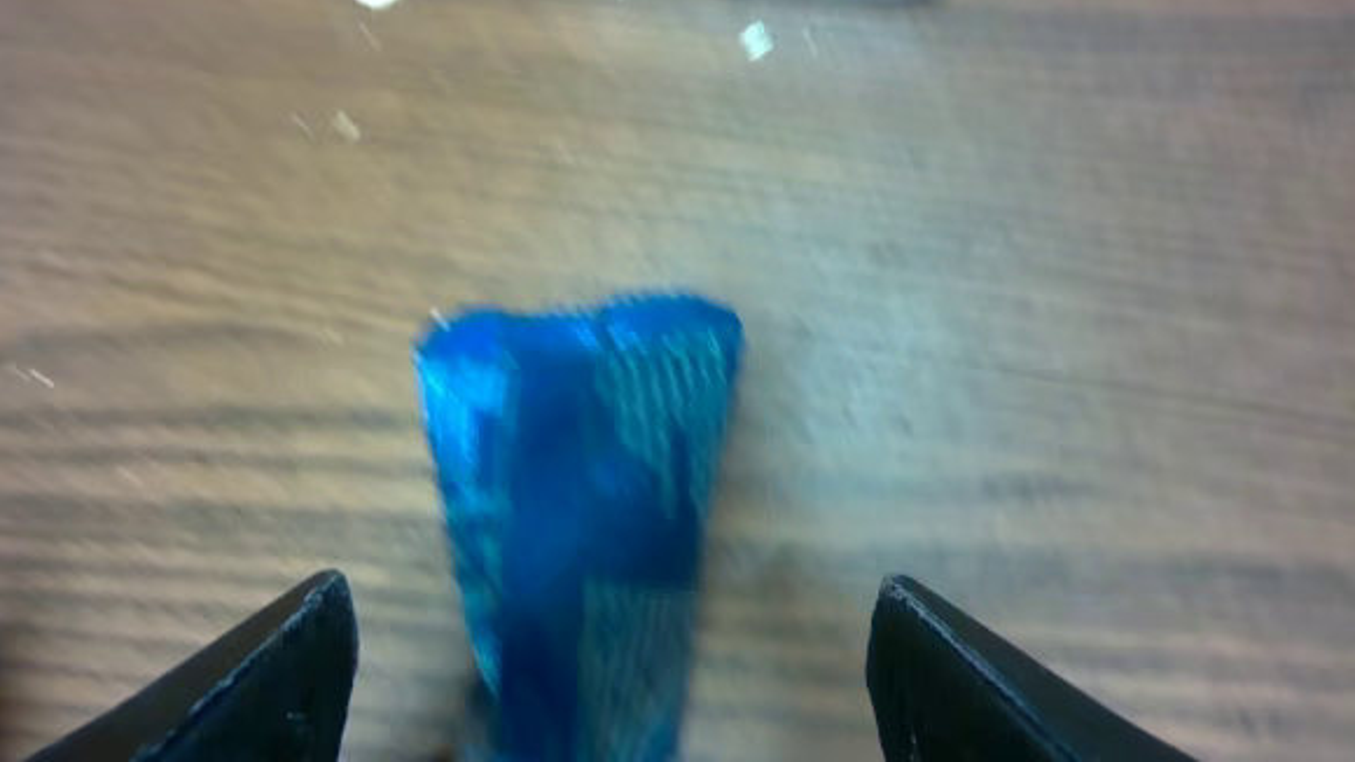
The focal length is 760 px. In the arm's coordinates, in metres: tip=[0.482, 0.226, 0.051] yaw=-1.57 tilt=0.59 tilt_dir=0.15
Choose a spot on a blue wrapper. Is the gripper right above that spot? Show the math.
Blue wrapper: at (575, 398)
Spot straight below the gripper: (628, 574)
Error right in the image ≈ -0.009 m
Error up in the image ≈ 0.030 m
Image right, in the arm's axes = (cos(yaw), sin(yaw)) = (cos(-1.57), sin(-1.57)) = (0.001, -1.000)
Image up, in the arm's axes = (-sin(yaw), cos(yaw)) = (1.000, 0.001)
Move = error right × image right + error up × image up = -0.009 × (0.001, -1.000) + 0.030 × (1.000, 0.001) = (0.030, 0.009) m
Goal = tip + move = (0.482, 0.226) + (0.030, 0.009) = (0.512, 0.235) m
Distance to move = √(0.030² + 0.009²) = 0.031 m
Lined up (within 0.02 m)? 0.031 ≥ 0.02, so no
